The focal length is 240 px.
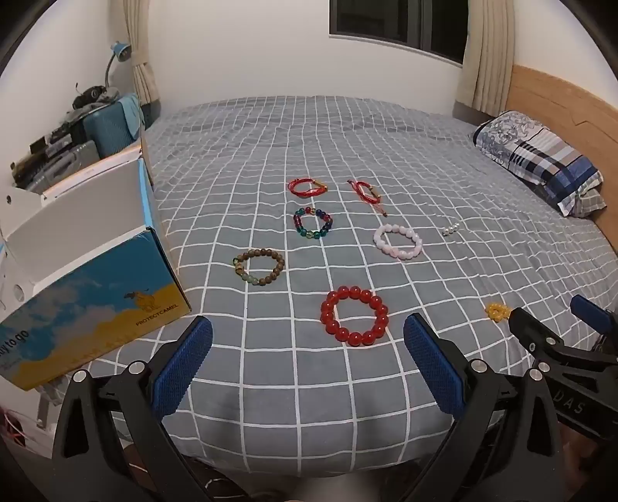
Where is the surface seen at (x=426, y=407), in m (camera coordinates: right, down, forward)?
(0.109, 0.140, 0.163)

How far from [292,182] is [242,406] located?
381 millimetres

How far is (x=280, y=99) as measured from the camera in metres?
1.00

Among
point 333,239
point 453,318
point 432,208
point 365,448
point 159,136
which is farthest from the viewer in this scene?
point 159,136

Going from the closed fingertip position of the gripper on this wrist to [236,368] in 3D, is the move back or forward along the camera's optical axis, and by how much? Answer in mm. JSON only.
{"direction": "forward", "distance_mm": 60}

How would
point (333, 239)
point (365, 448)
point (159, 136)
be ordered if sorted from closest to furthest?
point (365, 448)
point (333, 239)
point (159, 136)

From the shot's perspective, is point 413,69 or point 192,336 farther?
point 413,69

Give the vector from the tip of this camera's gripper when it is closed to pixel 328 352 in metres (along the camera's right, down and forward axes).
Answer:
(0.020, 0.058, 0.080)

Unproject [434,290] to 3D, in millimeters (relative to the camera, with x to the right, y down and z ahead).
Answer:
(156, 45, 260)

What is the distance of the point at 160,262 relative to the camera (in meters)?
0.18

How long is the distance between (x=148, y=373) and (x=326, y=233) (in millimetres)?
299

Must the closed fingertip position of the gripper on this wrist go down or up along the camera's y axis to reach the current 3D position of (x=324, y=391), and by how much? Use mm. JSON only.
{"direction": "down", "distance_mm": 84}

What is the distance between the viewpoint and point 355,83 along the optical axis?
99.1 centimetres

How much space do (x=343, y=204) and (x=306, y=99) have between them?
3.008ft

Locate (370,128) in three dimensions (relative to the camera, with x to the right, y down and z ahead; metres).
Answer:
(0.257, -0.513, 0.852)

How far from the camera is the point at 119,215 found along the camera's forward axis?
30.4cm

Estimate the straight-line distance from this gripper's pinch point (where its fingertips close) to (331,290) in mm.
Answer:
140

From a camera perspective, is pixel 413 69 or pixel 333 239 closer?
pixel 333 239

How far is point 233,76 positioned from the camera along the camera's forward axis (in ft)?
3.06

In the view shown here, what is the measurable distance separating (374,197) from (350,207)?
7.1 centimetres

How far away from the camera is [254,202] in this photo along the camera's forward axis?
0.39 m

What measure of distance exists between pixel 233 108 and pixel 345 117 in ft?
1.74

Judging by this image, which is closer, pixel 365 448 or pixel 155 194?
pixel 365 448

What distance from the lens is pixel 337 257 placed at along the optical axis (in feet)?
1.00

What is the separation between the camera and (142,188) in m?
0.21

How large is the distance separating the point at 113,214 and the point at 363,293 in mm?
405

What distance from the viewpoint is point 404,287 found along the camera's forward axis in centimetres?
26.7
